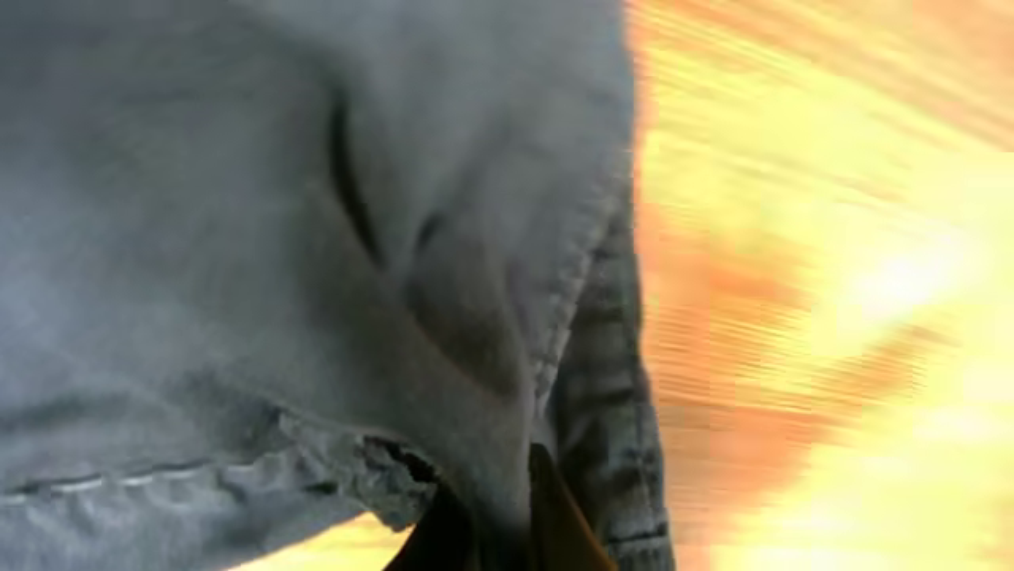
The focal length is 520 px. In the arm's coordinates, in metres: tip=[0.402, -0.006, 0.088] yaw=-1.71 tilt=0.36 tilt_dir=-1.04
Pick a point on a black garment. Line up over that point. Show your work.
Black garment: pixel (314, 187)
Where the gripper would land: (426, 315)
Error right in the image ≈ -0.037 m
Error up in the image ≈ 0.046 m
Image right, in the arm's axes = (cos(yaw), sin(yaw)) = (cos(-1.71), sin(-1.71)) = (-0.139, -0.990)
Image up, in the arm's axes = (-sin(yaw), cos(yaw)) = (0.990, -0.139)
Move = error right × image right + error up × image up = -0.037 × (-0.139, -0.990) + 0.046 × (0.990, -0.139) = (0.051, 0.030) m
Goal = tip + move = (0.402, -0.006) + (0.051, 0.030) = (0.453, 0.024) m
Length of the move = √(0.051² + 0.030²) = 0.059 m
Lined up before moving (within 0.02 m)? 0.059 ≥ 0.02, so no
